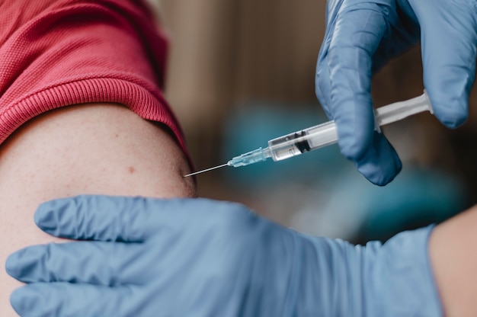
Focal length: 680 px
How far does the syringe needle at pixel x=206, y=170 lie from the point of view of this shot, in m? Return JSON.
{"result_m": 0.336}
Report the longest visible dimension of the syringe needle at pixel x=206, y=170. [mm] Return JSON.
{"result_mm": 23}
